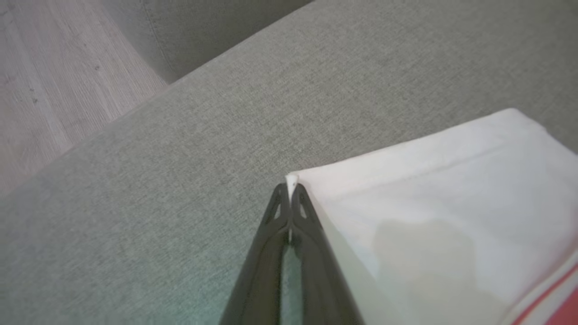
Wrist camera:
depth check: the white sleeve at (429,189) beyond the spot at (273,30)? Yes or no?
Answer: No
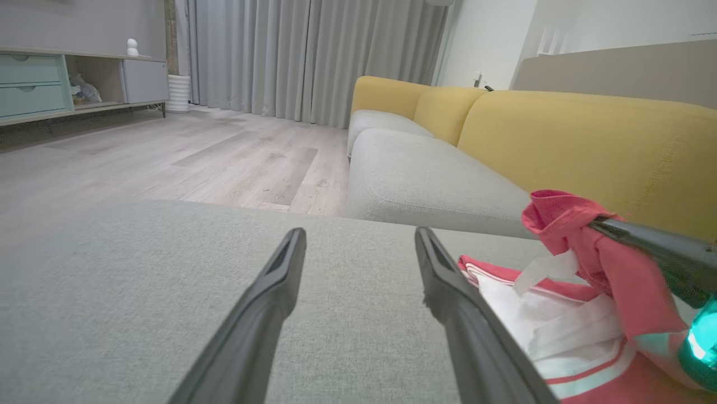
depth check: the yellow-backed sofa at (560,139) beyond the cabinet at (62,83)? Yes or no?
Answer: No
